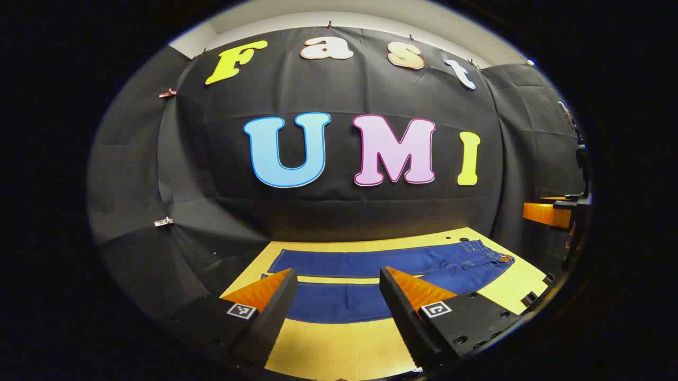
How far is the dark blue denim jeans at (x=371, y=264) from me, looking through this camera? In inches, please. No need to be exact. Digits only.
23

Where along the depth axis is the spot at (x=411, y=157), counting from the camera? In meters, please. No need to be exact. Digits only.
0.59

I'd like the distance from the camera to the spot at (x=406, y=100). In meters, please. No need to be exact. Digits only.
0.53

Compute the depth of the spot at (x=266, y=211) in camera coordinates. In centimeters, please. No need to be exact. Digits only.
66

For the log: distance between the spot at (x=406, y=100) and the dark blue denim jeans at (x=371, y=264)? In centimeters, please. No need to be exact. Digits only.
73

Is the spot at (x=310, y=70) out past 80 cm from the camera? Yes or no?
no

